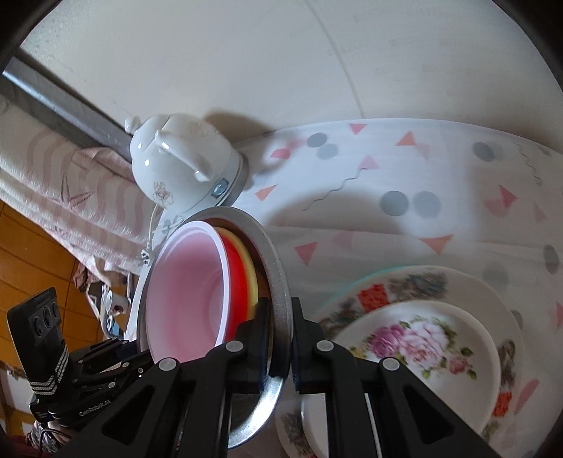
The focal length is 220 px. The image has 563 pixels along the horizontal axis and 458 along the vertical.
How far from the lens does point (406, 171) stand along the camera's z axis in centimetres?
19.7

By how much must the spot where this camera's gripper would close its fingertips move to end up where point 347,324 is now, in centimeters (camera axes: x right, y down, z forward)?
(5.0, 2.3, 1.9)

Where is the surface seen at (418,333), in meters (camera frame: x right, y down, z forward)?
(0.106, 0.067, 0.128)

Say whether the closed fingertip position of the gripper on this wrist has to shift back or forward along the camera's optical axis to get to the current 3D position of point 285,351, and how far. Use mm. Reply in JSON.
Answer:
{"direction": "back", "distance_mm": 42}

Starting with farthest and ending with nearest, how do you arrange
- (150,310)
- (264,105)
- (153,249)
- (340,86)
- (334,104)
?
1. (153,249)
2. (264,105)
3. (334,104)
4. (340,86)
5. (150,310)

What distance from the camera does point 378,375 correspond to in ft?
0.208

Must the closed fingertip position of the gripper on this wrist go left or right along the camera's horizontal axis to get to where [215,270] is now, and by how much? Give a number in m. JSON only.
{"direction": "left", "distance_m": 0.052}

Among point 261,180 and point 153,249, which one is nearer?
point 261,180

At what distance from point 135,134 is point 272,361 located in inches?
12.63

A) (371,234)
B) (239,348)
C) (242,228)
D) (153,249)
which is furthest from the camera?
(153,249)

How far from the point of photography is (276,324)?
9.4 cm

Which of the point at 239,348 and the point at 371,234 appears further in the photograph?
the point at 371,234

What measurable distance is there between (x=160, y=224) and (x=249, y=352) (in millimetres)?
429

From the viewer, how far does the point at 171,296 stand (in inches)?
6.79

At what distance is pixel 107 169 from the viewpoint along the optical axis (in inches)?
15.53

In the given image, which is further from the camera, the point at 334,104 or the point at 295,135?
the point at 295,135

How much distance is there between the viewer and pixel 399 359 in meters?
0.129

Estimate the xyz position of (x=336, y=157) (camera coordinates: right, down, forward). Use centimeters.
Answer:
(7.4, -11.0, 25.1)

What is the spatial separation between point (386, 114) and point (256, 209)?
0.230m

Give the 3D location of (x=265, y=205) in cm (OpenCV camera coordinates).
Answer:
(-1.6, -5.1, 27.8)

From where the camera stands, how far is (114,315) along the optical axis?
0.769 metres

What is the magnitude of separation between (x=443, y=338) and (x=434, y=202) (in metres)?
0.128

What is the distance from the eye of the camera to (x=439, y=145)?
0.183 m

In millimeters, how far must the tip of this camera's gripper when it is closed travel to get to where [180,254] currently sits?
93

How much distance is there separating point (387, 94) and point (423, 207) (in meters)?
0.162

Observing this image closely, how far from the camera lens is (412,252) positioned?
167 mm

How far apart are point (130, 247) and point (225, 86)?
0.560 m
